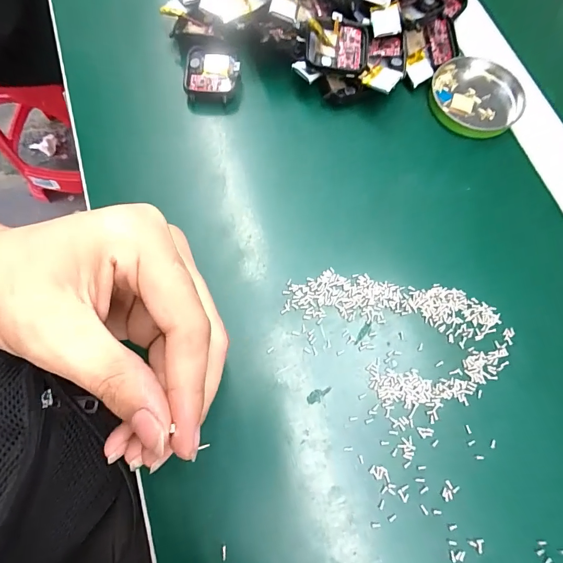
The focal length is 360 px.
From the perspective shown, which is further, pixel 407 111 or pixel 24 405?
pixel 407 111

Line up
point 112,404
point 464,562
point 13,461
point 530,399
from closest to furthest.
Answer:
point 112,404 < point 464,562 < point 530,399 < point 13,461

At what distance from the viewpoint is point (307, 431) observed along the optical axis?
195mm

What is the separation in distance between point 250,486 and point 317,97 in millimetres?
250

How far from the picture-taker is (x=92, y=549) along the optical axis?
0.889 ft

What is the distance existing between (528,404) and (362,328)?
100mm

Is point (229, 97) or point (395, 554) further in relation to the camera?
point (229, 97)

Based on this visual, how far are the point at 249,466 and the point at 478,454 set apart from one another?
122 millimetres

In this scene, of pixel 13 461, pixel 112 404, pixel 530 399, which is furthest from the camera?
pixel 13 461

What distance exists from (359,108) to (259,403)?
0.691ft

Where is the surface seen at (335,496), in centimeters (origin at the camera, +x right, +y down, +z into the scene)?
(2.8, 11.0, 18.5)

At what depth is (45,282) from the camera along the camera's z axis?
0.126 m

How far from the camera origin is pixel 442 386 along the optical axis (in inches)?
8.00

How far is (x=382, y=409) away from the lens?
199 mm

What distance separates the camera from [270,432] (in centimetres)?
19.4

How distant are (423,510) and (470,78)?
0.295 meters

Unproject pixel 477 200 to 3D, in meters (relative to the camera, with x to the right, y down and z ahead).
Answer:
(0.134, -0.055, 0.247)

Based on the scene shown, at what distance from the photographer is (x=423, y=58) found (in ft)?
0.865

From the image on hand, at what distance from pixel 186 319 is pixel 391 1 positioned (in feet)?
0.846

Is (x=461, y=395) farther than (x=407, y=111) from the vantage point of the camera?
No

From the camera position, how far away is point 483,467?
192 millimetres

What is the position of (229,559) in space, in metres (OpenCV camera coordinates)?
(-0.025, 0.134, 0.175)

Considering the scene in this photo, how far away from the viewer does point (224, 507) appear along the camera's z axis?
0.182 metres
